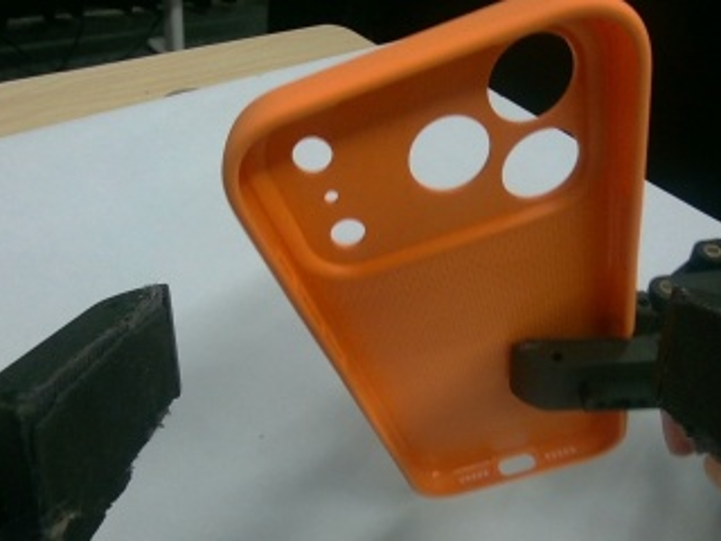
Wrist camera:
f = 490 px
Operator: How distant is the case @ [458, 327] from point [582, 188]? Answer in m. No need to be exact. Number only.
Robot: 0.05
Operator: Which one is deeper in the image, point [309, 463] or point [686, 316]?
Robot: point [309, 463]
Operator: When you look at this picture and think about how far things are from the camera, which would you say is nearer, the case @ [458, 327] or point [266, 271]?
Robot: case @ [458, 327]
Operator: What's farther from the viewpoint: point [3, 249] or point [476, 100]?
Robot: point [3, 249]
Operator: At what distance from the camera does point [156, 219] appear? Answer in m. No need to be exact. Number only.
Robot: 0.27
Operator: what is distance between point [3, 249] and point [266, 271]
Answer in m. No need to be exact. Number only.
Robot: 0.13
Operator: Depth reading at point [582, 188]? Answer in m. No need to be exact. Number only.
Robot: 0.10
